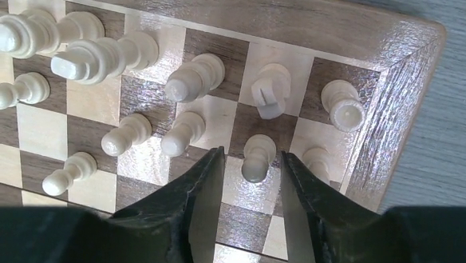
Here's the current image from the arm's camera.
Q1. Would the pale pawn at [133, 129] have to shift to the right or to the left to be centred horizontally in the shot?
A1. Right.

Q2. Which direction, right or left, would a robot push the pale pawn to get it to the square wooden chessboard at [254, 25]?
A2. Right.

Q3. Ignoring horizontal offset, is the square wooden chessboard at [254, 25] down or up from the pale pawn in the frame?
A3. Up.

